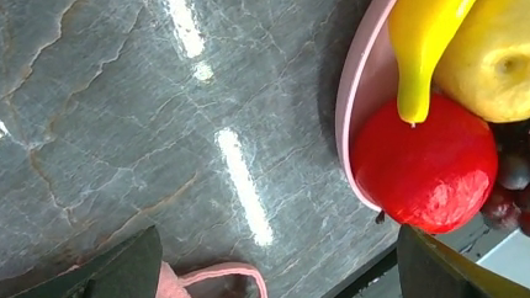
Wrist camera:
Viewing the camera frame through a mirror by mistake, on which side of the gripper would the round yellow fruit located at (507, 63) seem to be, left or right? Left.
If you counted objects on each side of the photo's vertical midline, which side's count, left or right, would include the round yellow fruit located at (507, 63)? Right.
